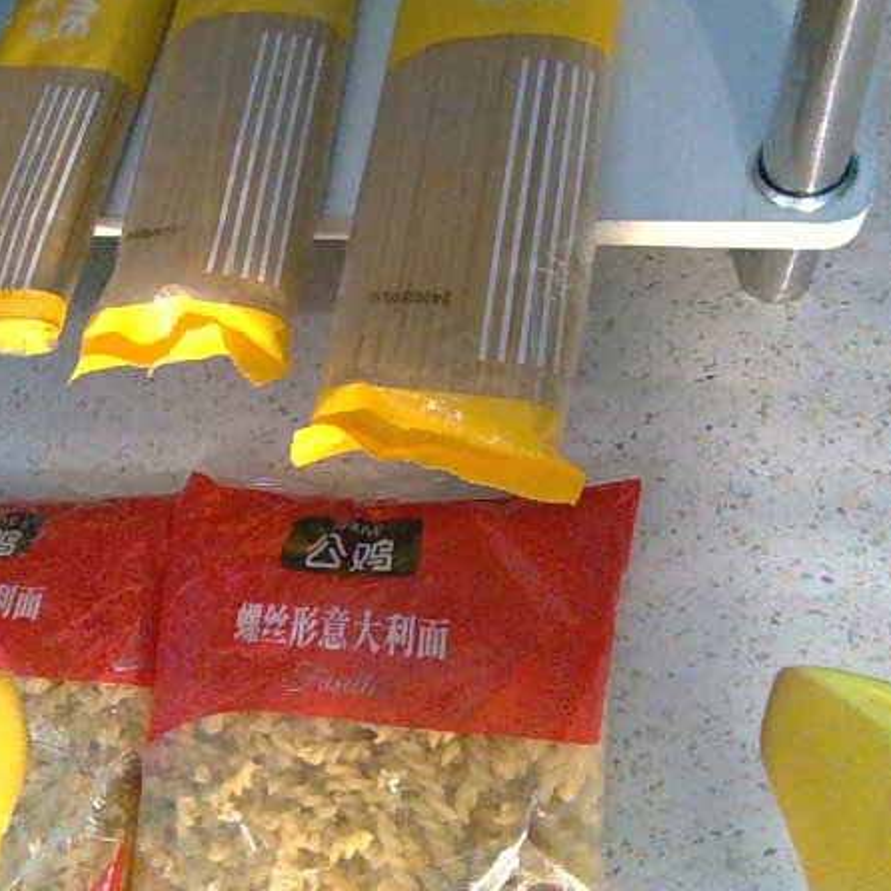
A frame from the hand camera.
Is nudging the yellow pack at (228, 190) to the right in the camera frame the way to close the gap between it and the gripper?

yes

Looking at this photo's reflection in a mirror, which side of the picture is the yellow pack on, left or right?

right

